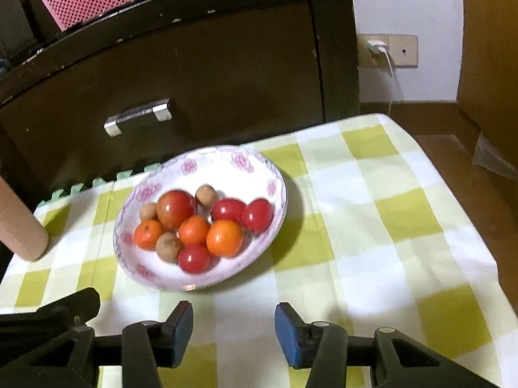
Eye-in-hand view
Prompt: If the photo were rotated 180 degrees, which side would the green-and-white checked cloth at (372, 221) end up on, right or left? Return JSON.
Response: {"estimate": "left"}

Prompt: Would a gripper entering from the left border of the photo reach the large red tomato at (176, 208) sooner than one entering from the right border? Return JSON.
Response: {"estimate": "yes"}

